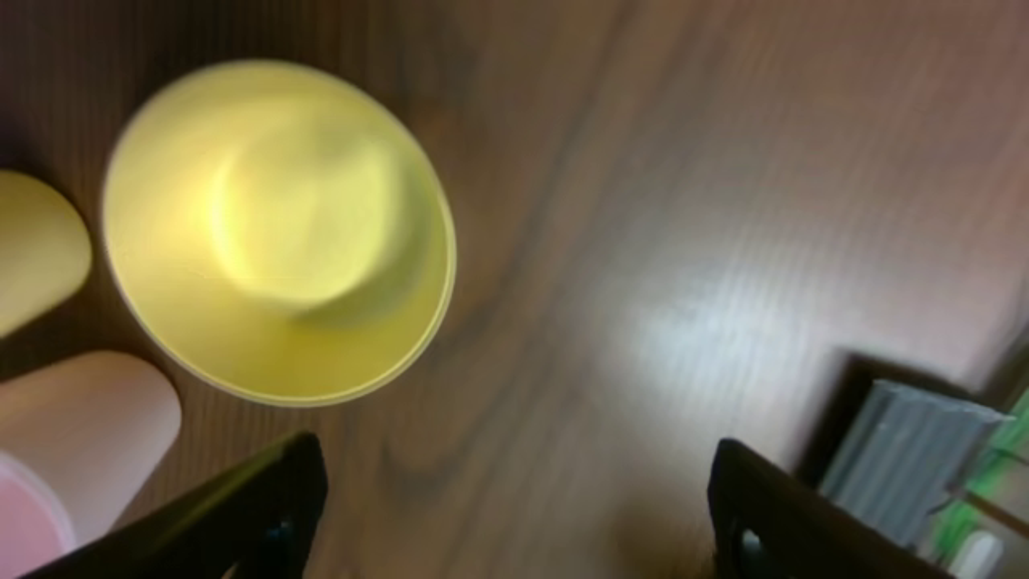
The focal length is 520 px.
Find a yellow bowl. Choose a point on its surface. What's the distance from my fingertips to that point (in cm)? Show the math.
Where the fingertips would meet: at (508, 479), depth ≈ 9.5 cm
Yellow bowl: at (280, 225), depth ≈ 21.6 cm
Ahead = object depth - fingertip depth = 21.6 - 9.5 = 12.1 cm
Right of the fingertips ≈ -9.5 cm
Down from the fingertips ≈ -6.0 cm
Total distance = √(ahead² + right² + down²) = √(12.1² + (-9.5)² + (-6.0)²) = 16.5 cm
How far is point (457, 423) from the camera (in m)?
0.248
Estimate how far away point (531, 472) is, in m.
0.257
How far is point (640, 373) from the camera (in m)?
0.243
